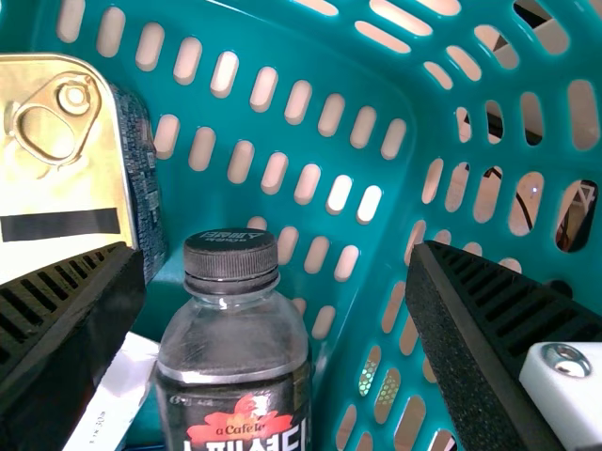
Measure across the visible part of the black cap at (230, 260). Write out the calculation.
Actual span ≈ 3.7 cm
Endpoints: (184, 263), (277, 259)
Span in the image = √((277 - 184)² + (263 - 259)²) = 93 px
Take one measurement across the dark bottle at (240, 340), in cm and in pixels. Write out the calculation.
Actual span ≈ 6.1 cm
Endpoints: (162, 340), (308, 340)
Span in the image = 308 - 162 = 146 px
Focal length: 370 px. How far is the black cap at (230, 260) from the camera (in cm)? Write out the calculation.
Distance from the camera = focal length × actual span / span in the image = 370 × 3.7 / 93 = 14.7 cm
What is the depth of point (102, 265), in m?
0.102
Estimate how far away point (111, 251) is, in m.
0.110
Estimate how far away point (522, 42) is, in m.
0.115
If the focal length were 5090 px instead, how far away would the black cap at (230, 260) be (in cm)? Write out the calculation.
Distance from the camera = focal length × actual span / span in the image = 5090 × 3.7 / 93 = 202.5 cm
